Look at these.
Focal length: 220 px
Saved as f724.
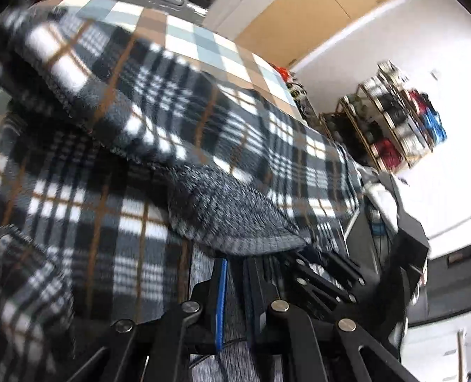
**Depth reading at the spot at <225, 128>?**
7.7 in.

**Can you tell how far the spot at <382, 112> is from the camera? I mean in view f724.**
38.8 in.

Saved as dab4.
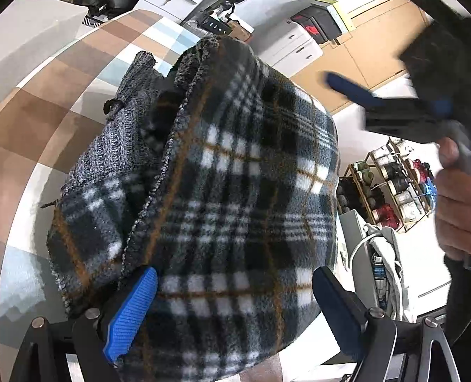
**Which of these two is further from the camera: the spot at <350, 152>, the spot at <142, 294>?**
The spot at <350, 152>.

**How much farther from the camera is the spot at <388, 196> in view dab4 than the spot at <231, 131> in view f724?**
41.9 in.

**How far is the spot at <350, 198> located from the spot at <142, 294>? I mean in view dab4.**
66.6 in.

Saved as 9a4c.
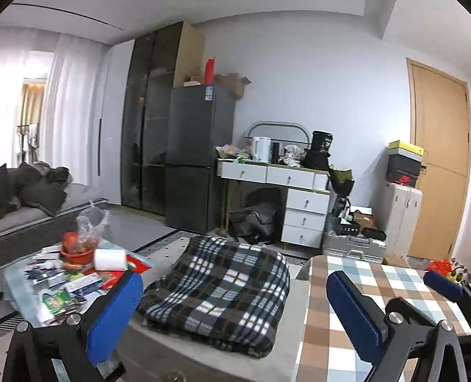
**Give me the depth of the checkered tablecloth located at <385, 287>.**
19.5 in.

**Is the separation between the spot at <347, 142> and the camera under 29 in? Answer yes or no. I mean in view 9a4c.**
No.

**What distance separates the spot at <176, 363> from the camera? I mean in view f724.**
1.7 in.

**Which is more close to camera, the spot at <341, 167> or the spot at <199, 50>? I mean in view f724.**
The spot at <341, 167>.

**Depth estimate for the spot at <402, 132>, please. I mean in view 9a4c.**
60.1 in.

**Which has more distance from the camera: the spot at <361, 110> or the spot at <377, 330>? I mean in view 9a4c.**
The spot at <361, 110>.

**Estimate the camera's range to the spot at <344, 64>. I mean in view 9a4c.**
67.4 in.

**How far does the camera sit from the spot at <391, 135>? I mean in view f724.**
38.5 in.

